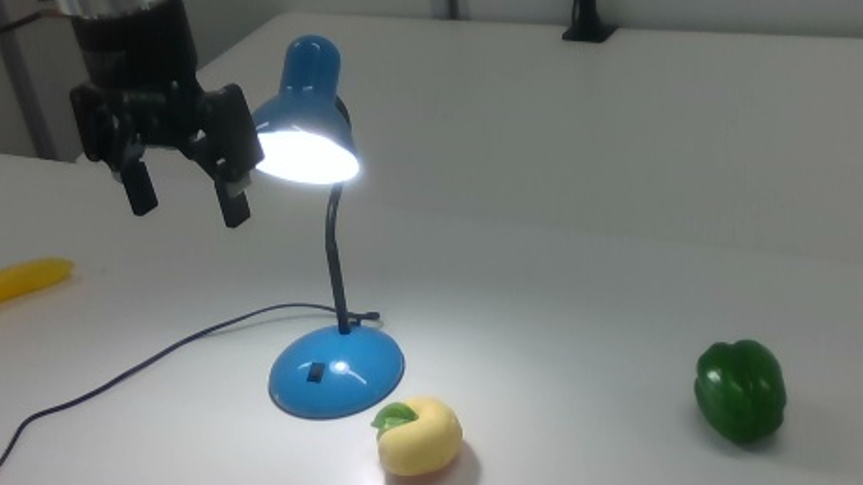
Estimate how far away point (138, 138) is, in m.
0.823
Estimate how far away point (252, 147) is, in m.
0.798
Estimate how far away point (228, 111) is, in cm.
77.7
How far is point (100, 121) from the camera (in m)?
0.845
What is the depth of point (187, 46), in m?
0.782
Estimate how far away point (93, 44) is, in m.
0.756
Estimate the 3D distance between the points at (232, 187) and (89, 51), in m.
0.131
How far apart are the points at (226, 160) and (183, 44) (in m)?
0.084
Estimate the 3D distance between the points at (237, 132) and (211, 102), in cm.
2.9
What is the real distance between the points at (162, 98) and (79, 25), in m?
0.072
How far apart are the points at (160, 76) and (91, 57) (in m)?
0.048
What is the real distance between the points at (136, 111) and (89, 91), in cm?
5.2
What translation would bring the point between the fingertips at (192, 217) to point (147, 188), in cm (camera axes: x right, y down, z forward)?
-3.8, -2.2, 1.6
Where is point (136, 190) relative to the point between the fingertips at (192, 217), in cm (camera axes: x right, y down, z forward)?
-4.4, -2.0, 0.7
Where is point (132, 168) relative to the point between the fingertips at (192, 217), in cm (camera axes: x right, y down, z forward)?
-4.6, -3.7, 0.2
